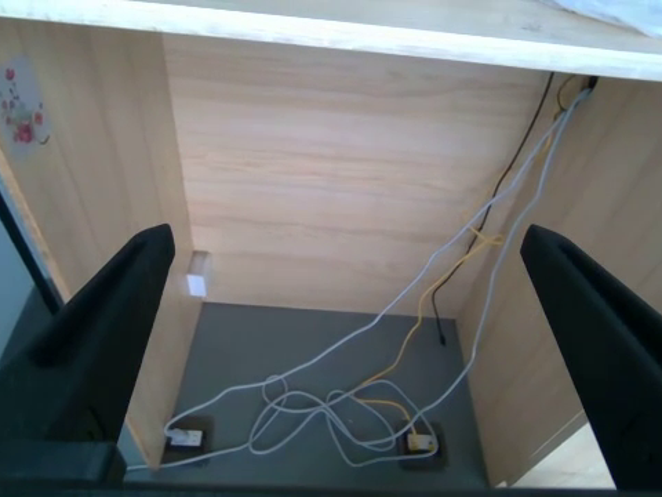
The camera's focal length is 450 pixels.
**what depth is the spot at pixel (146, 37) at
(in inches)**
24.7 in

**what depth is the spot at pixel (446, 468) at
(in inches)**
38.1 in

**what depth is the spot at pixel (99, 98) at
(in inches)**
19.7 in

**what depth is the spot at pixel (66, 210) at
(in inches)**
17.7 in

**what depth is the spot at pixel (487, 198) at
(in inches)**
35.3 in

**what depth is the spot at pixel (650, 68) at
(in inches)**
11.9 in

